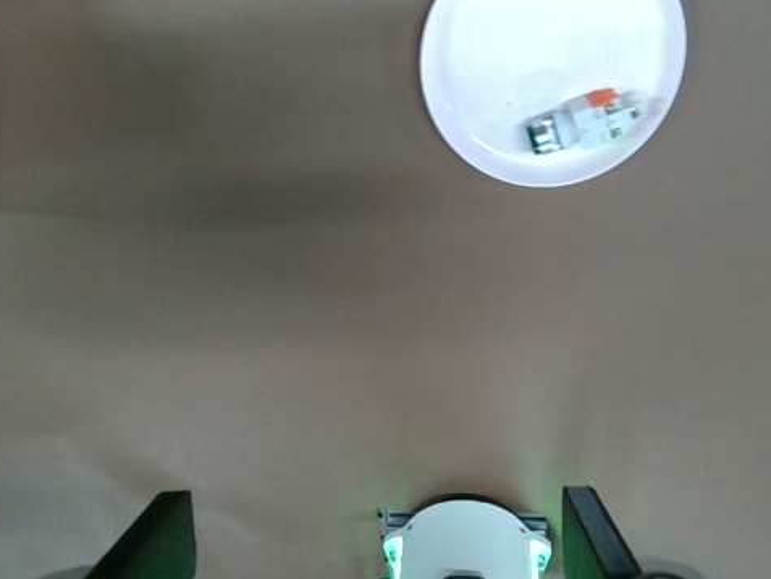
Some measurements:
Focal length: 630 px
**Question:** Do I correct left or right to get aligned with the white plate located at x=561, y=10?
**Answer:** right

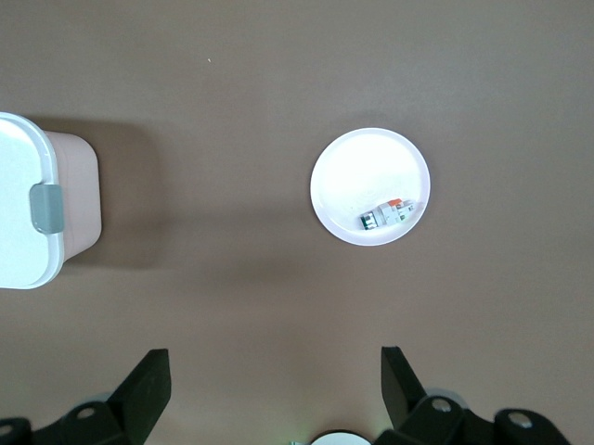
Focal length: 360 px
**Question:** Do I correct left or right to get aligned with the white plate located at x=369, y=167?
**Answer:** right

